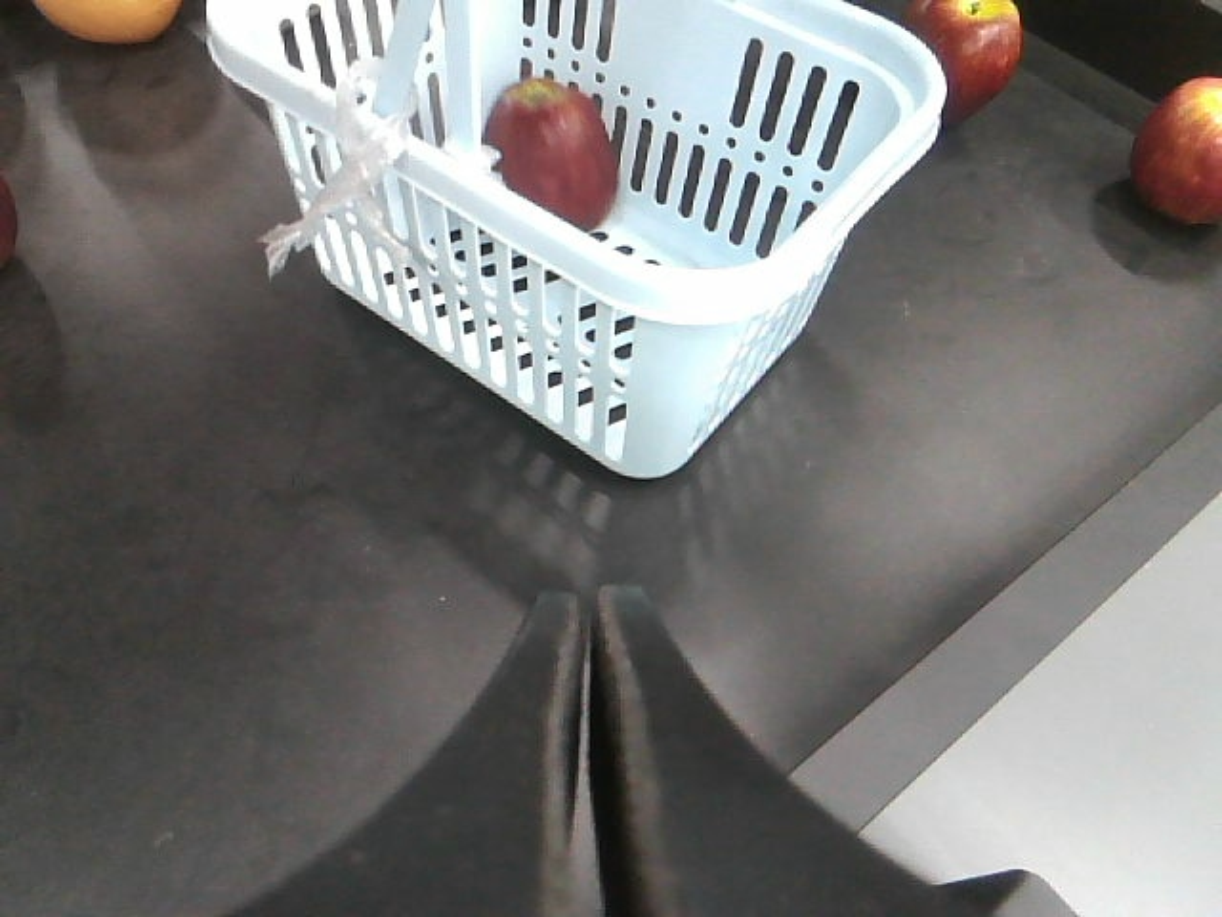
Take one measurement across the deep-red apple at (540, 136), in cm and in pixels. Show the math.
Real size ≈ 7.0 cm
Edges: (493, 110), (615, 179)
Size in pixels = √((615 − 493)² + (179 − 110)²) = 140 px
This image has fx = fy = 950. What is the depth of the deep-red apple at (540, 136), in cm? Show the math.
Depth = focal length × real size / size in pixels = 950 × 7.0 / 140 = 47.5 cm
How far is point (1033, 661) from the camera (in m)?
0.334
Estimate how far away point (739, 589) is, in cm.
40.5
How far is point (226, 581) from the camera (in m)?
0.394
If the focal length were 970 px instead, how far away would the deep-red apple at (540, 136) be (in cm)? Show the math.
Depth = focal length × real size / size in pixels = 970 × 7.0 / 140 = 48.5 cm
